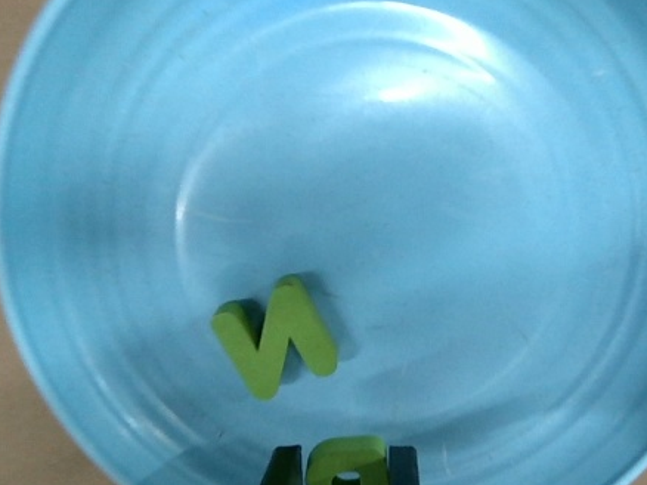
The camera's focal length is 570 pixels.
1. Guess how far the spot at (169,136) is from the lens.
Maybe 16.6 centimeters.
2. Depth estimate for the spot at (346,70), please.
I'd estimate 15.8 centimeters.
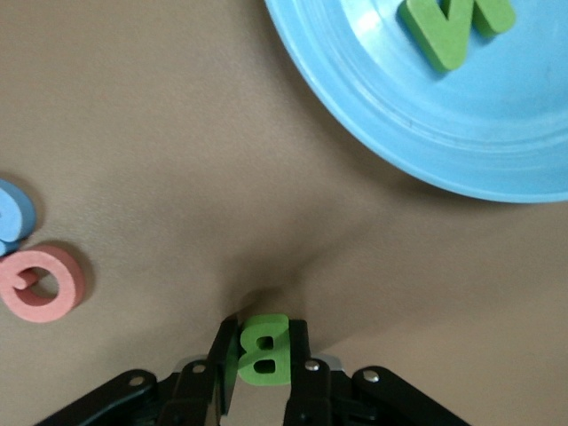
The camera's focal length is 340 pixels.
3. Guess how far the spot at (104,45) is from the lens.
Maybe 13.2 centimeters.
4. Depth estimate for the spot at (35,176), please.
I'd estimate 14.1 centimeters.
